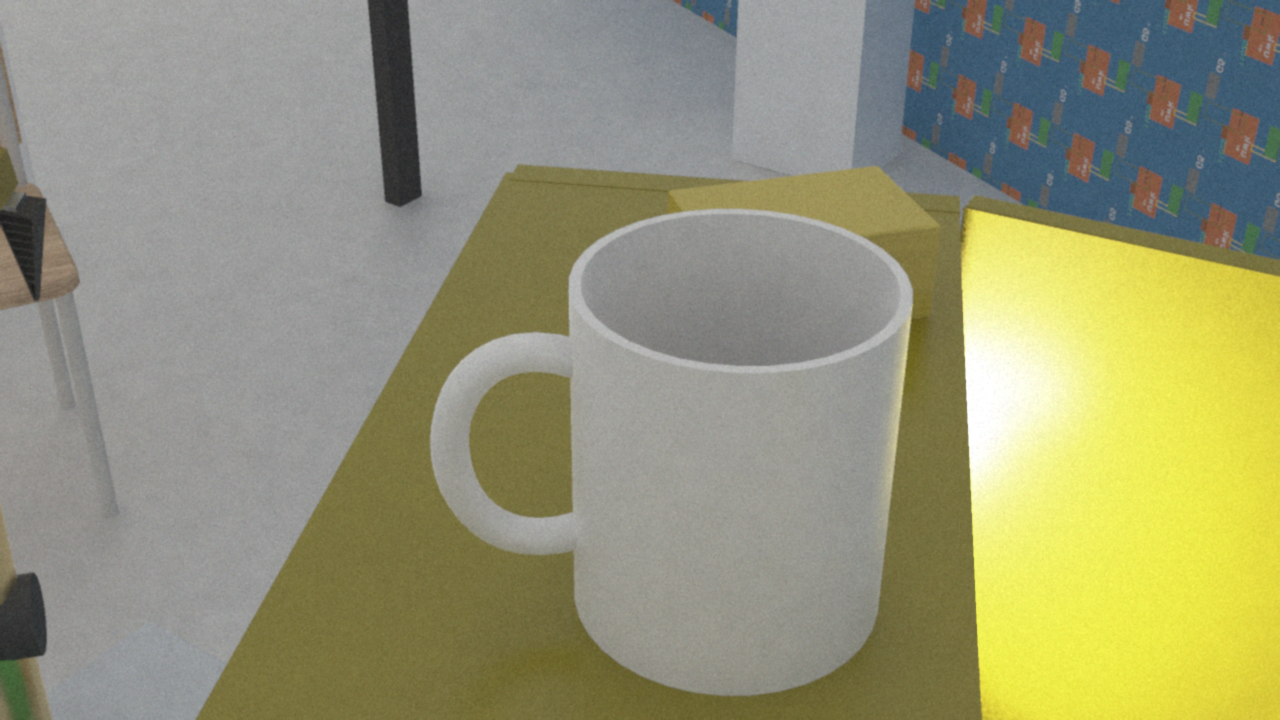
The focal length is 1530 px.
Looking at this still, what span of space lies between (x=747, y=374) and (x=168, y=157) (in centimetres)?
380.0

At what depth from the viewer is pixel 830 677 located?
1.325ft

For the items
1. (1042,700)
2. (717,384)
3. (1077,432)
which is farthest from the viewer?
(1042,700)

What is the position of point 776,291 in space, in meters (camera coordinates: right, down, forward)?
(0.038, -0.019, 0.427)

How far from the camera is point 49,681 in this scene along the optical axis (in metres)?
2.271

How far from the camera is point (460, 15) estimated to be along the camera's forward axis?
4.872 metres

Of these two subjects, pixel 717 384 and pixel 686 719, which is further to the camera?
pixel 686 719

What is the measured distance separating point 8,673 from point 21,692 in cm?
2.2

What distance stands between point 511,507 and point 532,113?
149.08 inches

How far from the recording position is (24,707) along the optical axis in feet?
3.726

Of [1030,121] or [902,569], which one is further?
[1030,121]

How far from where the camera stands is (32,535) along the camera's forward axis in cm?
257.0

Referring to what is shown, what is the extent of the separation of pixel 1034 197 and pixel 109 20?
2924 millimetres

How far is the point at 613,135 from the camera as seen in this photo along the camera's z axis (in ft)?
13.286

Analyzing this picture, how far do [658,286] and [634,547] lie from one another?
78mm

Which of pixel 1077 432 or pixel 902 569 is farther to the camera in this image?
pixel 1077 432

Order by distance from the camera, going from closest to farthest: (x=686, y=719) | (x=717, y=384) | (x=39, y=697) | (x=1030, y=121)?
(x=717, y=384) < (x=686, y=719) < (x=39, y=697) < (x=1030, y=121)

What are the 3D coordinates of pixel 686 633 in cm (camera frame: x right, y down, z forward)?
(1.2, 6.9, 38.9)

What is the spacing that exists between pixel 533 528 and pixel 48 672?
2103 millimetres

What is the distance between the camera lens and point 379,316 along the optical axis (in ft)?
10.544

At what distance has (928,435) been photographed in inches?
19.75

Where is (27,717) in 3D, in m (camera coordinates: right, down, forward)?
(-0.456, 0.266, 1.141)

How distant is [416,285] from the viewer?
10.930 ft
